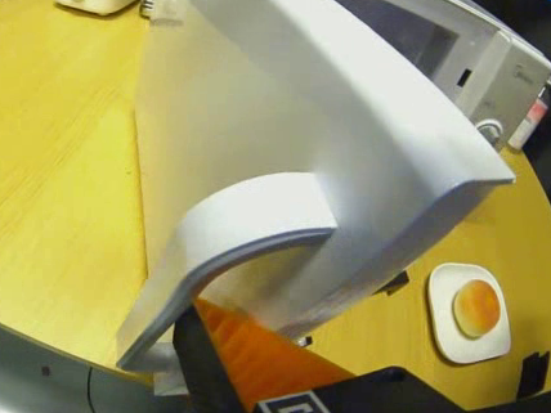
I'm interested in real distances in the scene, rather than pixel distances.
The distance of the spot at (84, 158) from the spot at (349, 76) is about 31.5 centimetres.
Comparing the spot at (1, 1) and the spot at (36, 260), the smaller distance from the camera belongs to the spot at (36, 260).
The range from the camera to the spot at (323, 93) is 11.4 centimetres.
The spot at (196, 76) has a depth from the camera of 21.6 centimetres.
